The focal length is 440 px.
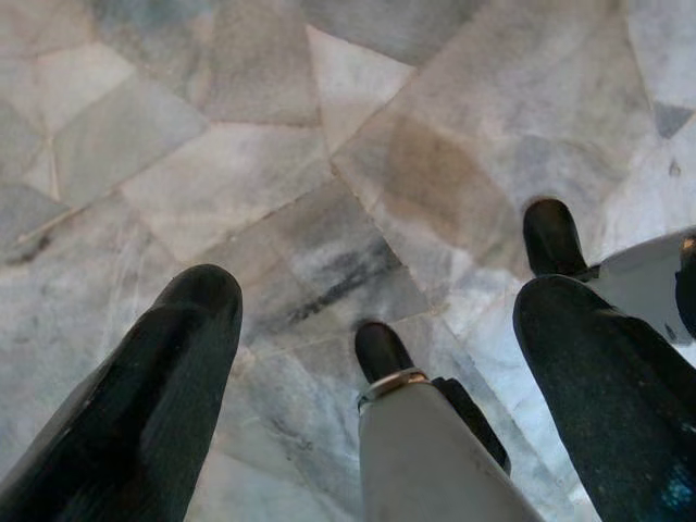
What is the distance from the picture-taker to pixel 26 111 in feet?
2.188

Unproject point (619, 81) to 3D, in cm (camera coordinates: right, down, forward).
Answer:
(37.6, -25.2, 62.2)

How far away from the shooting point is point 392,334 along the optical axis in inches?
24.92

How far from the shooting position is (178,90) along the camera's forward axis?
2.130ft

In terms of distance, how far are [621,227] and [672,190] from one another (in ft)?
0.287

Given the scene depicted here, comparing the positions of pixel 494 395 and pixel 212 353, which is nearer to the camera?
pixel 212 353

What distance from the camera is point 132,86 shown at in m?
0.654

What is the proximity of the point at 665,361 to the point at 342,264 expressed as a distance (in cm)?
58.2

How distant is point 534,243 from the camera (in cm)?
61.7

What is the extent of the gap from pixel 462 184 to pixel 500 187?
0.054 m

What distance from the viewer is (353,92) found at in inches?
25.00

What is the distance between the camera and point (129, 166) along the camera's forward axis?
0.657 m

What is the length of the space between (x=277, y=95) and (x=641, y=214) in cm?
54.4

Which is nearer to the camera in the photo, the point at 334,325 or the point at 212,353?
the point at 212,353

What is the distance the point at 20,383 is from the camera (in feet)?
2.213

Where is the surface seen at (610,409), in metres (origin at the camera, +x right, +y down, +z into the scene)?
(0.042, 0.024, 0.071)

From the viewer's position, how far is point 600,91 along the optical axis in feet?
2.045

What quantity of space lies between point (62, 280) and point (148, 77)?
1.078 feet

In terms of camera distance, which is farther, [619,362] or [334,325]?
[334,325]

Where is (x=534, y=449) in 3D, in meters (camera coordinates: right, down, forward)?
(0.261, 0.271, 0.632)

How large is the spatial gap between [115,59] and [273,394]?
54.8 cm
